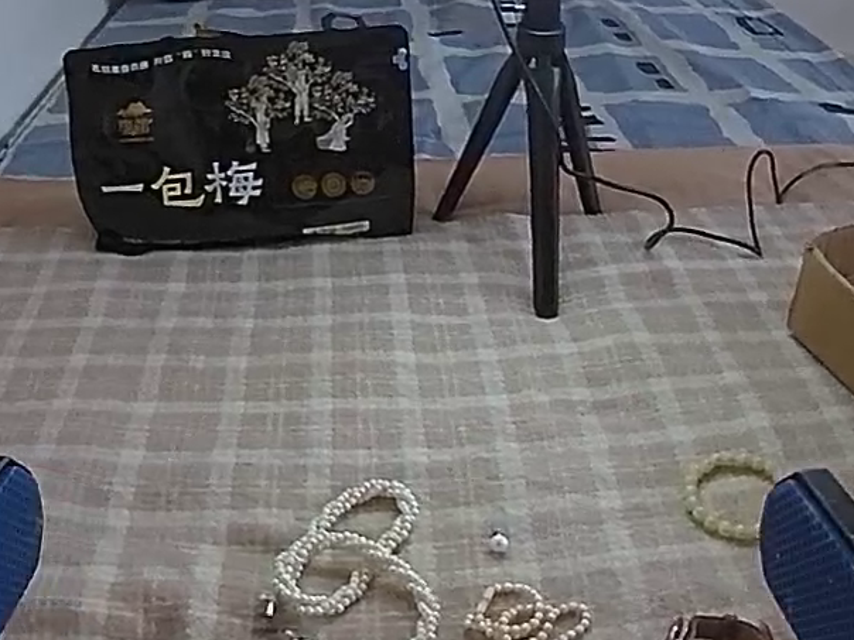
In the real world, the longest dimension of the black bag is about 9.2 in.
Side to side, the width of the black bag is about 5.7 in.
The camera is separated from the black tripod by 21.2 in.
